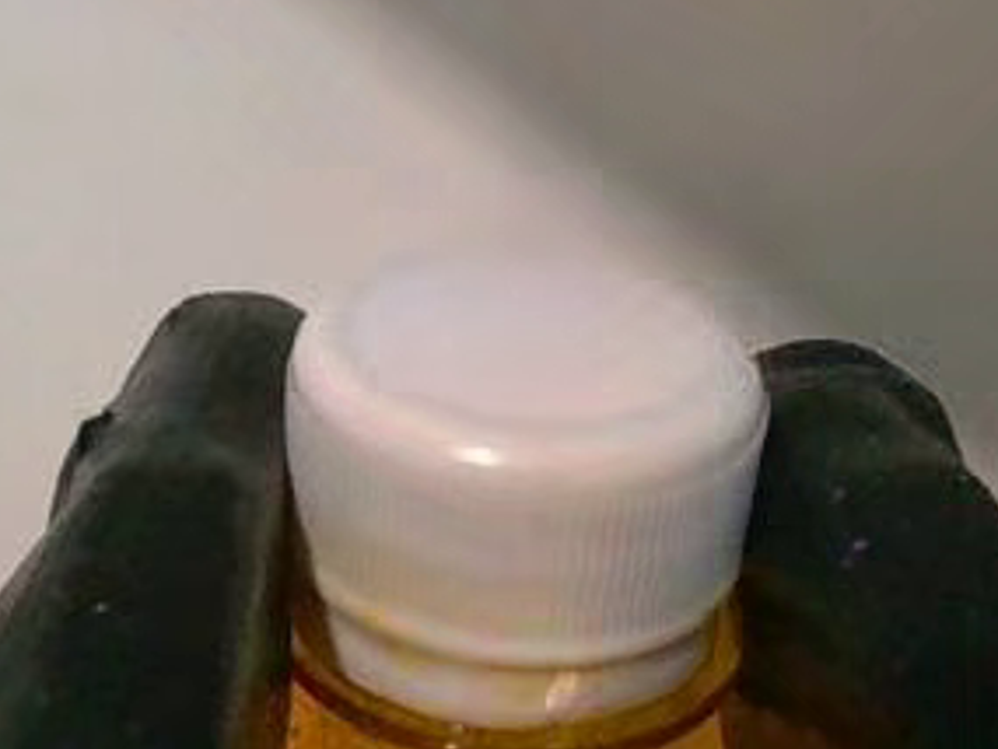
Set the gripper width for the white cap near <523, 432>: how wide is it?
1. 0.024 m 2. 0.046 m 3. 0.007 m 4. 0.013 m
1
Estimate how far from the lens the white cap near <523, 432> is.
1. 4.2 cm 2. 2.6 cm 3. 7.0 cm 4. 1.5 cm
3
